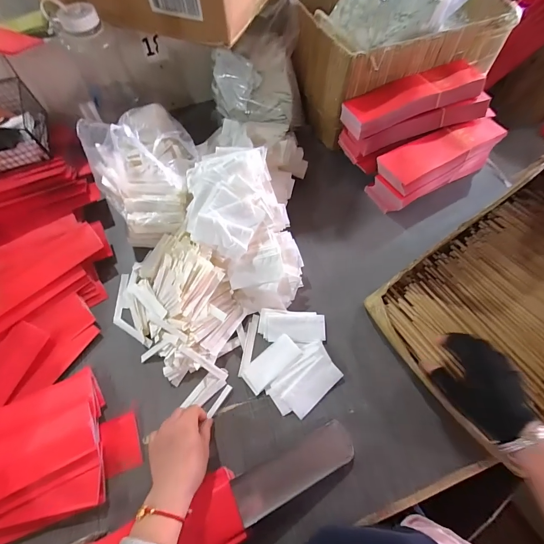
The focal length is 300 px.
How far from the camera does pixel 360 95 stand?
0.616 metres

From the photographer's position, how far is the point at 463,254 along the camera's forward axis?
532 millimetres

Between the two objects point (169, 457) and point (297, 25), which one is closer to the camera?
point (169, 457)

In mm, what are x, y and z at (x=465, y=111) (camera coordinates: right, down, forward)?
(398, -330, 625)

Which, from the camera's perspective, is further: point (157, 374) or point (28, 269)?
point (28, 269)

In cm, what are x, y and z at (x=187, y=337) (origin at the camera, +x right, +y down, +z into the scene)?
(-13.4, 10.4, 48.4)

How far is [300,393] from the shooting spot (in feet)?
1.568

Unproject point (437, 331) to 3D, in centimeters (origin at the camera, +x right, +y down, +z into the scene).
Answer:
(26.0, 9.4, 47.8)

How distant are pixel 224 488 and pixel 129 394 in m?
0.211

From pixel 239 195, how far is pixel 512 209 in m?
0.468

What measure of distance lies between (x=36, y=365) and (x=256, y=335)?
1.198ft

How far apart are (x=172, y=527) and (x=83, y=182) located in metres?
0.629

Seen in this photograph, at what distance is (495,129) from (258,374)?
684mm

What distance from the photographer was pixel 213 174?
52.2cm

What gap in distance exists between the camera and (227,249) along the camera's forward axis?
511 mm

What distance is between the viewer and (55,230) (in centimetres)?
58.3

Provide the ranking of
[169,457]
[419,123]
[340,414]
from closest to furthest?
[169,457], [340,414], [419,123]

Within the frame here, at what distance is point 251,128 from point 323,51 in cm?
20.0

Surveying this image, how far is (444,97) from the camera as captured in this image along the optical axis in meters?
0.597

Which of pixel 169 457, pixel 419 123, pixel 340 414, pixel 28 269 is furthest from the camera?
pixel 419 123

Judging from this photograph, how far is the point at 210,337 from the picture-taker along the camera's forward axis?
0.501 metres

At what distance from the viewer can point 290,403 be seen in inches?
18.65

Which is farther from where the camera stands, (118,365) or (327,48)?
(327,48)
